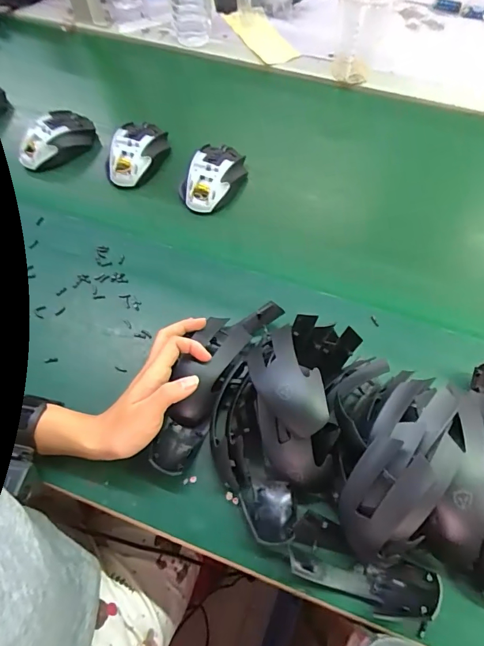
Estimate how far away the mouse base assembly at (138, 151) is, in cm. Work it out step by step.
Edge pixels: (133, 122), (133, 188)
Real span: about 9.6 cm
Span in pixels = 188 - 122 = 66 px
Focal length: about 410 px
Distance from the camera = focal length * real span / span in pixels = 410 * 9.6 / 66 = 59.6 cm
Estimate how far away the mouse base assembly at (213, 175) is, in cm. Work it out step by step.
Edge pixels: (209, 144), (209, 214)
Real span: about 9.8 cm
Span in pixels = 214 - 144 = 70 px
Distance from the camera = focal length * real span / span in pixels = 410 * 9.8 / 70 = 57.4 cm
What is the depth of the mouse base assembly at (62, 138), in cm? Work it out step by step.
Edge pixels: (18, 159), (92, 122)
Real span: about 12.2 cm
Span in pixels = sqrt((92 - 18)^2 + (159 - 122)^2) = 83 px
Distance from the camera = focal length * real span / span in pixels = 410 * 12.2 / 83 = 60.3 cm
